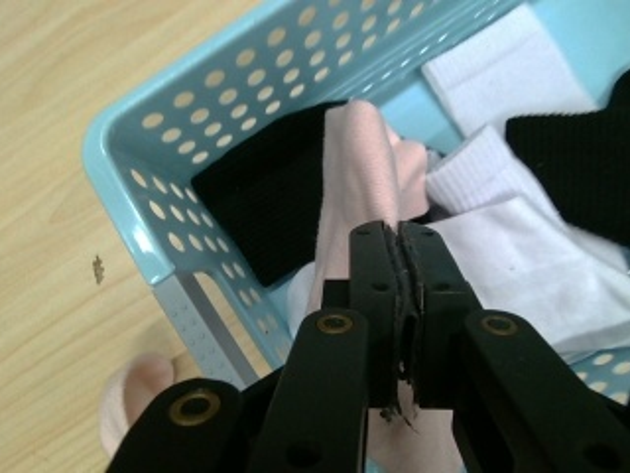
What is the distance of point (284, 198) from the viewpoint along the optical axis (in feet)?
0.752

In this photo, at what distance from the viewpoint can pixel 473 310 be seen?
3.11 inches

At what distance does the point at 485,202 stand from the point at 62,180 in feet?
0.766

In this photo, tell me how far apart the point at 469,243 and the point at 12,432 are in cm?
26.4

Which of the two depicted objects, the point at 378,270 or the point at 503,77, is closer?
the point at 378,270

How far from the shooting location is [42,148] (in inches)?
10.30

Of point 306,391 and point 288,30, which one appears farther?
point 288,30

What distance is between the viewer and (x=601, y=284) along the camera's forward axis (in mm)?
179

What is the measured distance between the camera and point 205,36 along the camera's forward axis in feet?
0.838

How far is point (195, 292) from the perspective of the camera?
16.1 cm

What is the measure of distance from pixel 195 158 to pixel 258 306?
0.080 metres

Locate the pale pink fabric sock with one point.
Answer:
(361,178)

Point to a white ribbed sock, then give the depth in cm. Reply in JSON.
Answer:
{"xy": [536, 257], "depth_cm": 18.4}

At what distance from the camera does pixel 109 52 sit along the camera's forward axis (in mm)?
262

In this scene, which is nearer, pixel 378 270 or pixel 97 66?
pixel 378 270

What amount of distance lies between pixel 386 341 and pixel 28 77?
0.283 metres

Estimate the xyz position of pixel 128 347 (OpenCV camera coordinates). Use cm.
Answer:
(-10.1, 6.1, 24.4)

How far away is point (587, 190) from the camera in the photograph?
18.4 centimetres

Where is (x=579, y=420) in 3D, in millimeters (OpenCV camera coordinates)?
(33, 23, 50)
